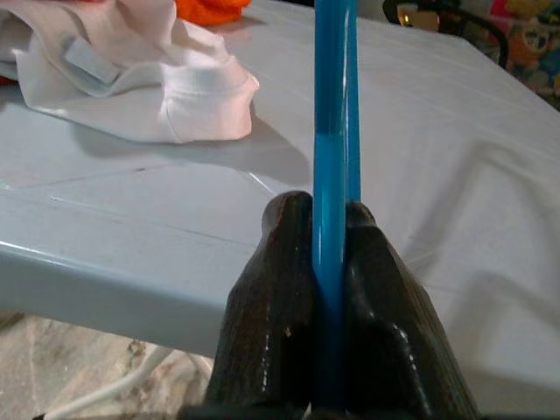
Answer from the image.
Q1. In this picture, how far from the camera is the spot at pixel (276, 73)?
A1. The camera is 37.1 cm from the spot at pixel (276, 73).

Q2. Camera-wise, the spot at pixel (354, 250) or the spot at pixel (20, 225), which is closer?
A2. It looks like the spot at pixel (354, 250) is nearer.

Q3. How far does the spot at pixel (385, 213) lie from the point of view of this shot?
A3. 21.0 cm.

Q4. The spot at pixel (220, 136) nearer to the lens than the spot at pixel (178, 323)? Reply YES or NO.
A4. NO

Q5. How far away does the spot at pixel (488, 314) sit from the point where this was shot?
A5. 15.9 cm or so.

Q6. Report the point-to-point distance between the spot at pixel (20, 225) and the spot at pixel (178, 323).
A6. approx 8.2 cm

